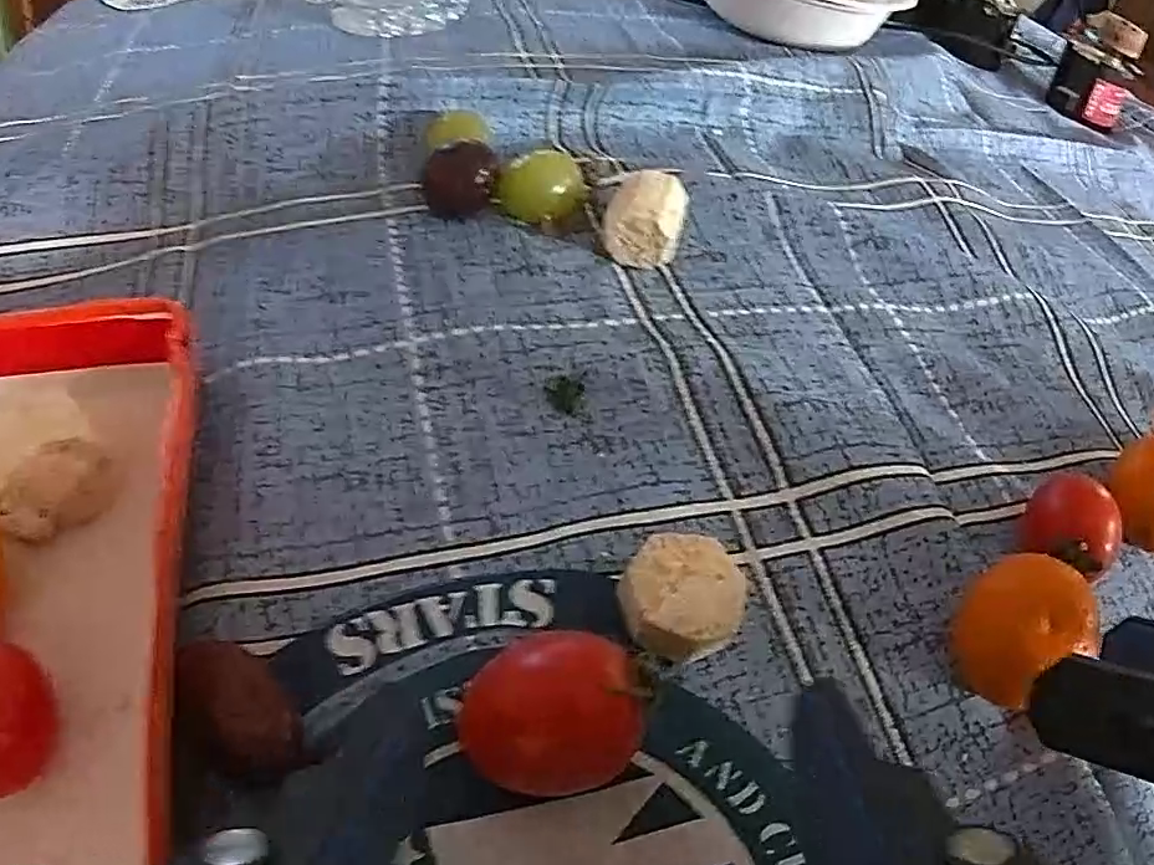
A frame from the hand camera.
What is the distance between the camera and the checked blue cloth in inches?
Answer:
Roughly 9.9 inches.
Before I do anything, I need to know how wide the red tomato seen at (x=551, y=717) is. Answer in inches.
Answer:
I'd put it at 1.3 inches.
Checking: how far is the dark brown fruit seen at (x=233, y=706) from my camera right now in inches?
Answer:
It's roughly 5.0 inches from the lens.
